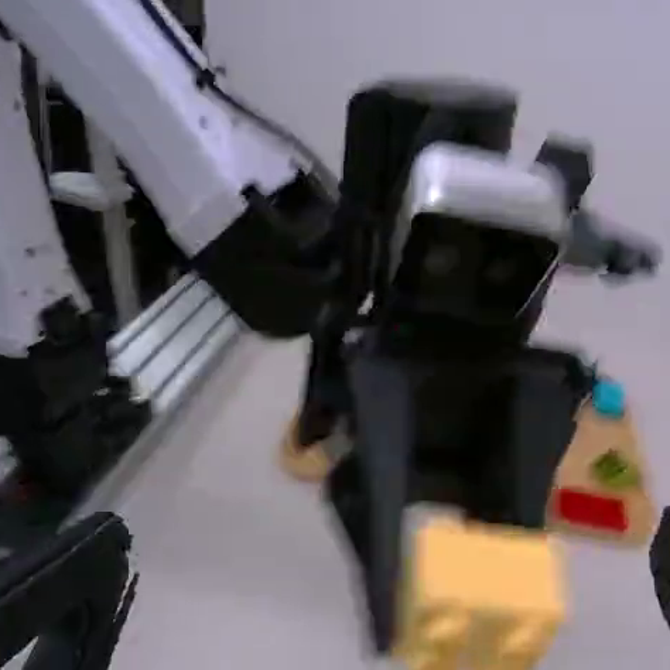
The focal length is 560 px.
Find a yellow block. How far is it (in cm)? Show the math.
Position in the image: (485, 592)
Opposite edges: (401, 585), (564, 612)
Apparent size = sqrt((564 - 401)**2 + (612 - 585)**2) = 165 px
Real size ~ 3.5 cm
Distance from the camera = focal length * real size / apparent size = 560 * 3.5 / 165 = 11.9 cm
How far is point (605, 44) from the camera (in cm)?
66.3
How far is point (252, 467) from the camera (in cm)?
56.4
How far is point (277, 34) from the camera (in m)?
0.725
